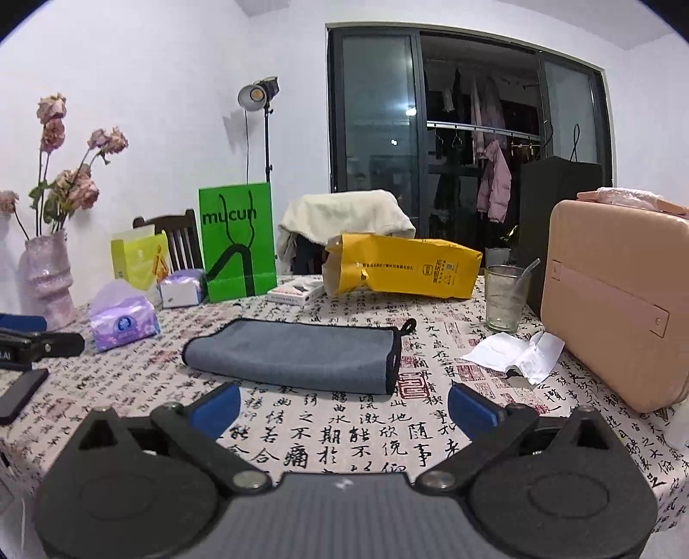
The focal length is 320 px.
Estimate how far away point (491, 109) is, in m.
2.644
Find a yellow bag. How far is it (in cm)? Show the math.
Position in the image: (393, 265)
Edge pixels: (401, 292), (402, 238)
Apparent size = √((402 − 401)² + (292 − 238)²) = 54 px
Actual size ≈ 10.8 cm
Depth = focal length × actual size ÷ apparent size = 320 × 10.8 ÷ 54 = 64.0 cm
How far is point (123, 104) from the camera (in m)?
0.763
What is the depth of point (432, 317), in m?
0.586
